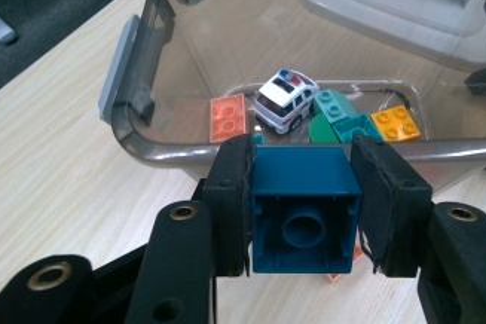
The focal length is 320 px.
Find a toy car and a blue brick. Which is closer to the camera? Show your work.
Toy car: at (284, 97), depth ≈ 27.3 cm
Blue brick: at (306, 193), depth ≈ 9.1 cm
Comparison: 9.1 < 27.3
Answer: blue brick
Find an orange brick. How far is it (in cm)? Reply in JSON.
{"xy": [394, 122], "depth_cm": 27.4}
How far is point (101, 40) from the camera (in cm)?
39.3
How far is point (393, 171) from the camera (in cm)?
8.2
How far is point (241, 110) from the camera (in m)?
0.297
